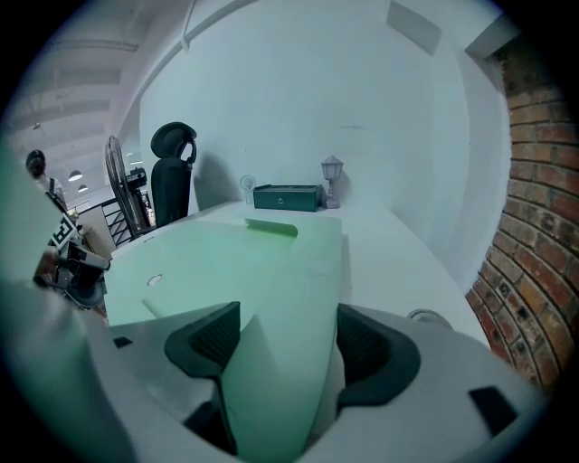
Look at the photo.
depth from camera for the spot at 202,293 5.0in
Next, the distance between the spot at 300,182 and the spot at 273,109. 13.3in
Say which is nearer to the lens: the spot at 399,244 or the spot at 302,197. the spot at 399,244
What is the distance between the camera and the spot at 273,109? 17.8in
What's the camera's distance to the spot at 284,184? 22.8in
